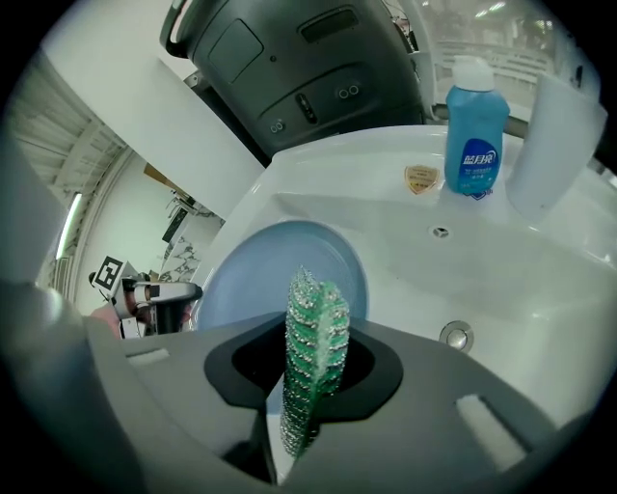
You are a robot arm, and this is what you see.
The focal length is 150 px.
Q: Give me the depth of point (375, 230). Use mm.
A: 189 millimetres
Q: Less than 500 millimetres between the lens and point (307, 157)? Write 1 for yes and 0 for no.
A: 1
Q: How far would I have to move to get from point (307, 157) to point (198, 217) in a straight line? Use mm.
A: 645 millimetres
Q: When you look at this photo, can you tell me which of the two, point (198, 217) or point (369, 167), is positioned farther away from the camera that took it?
A: point (198, 217)
Q: Depth to point (231, 137), please. Use mm.
A: 386 millimetres
Q: Range to point (382, 212)? Use mm.
A: 160 millimetres
